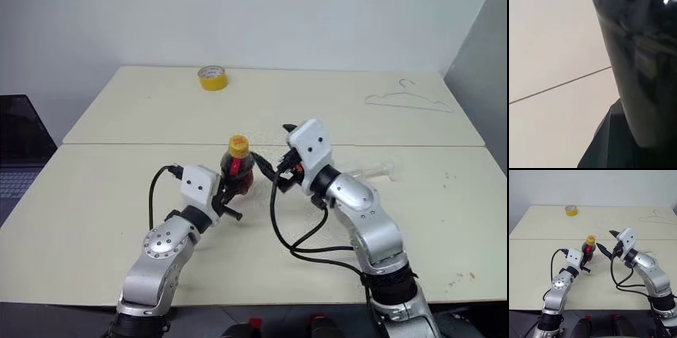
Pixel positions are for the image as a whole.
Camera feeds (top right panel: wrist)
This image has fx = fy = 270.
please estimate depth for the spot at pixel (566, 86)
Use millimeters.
About 273mm.
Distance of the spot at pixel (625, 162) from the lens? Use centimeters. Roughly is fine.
About 6cm.
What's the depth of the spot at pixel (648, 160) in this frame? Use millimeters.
About 62mm.
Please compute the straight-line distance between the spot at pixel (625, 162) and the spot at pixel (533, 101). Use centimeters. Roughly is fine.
About 21cm.
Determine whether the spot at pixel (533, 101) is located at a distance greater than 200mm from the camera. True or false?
True.
